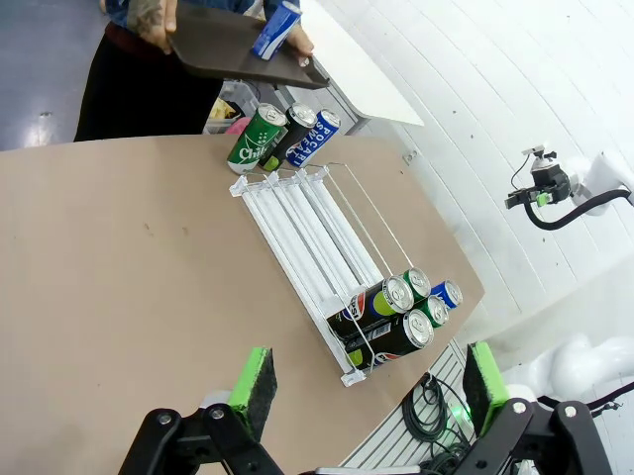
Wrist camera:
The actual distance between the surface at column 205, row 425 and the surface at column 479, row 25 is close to 2210 mm.
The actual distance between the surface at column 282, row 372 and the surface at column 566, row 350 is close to 704 mm.
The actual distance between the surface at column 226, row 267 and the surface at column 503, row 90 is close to 1818 mm.
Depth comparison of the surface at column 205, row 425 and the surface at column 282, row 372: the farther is the surface at column 282, row 372.
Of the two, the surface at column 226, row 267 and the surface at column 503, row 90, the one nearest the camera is the surface at column 226, row 267.
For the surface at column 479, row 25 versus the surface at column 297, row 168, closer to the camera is the surface at column 297, row 168.
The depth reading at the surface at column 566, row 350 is 705 mm.
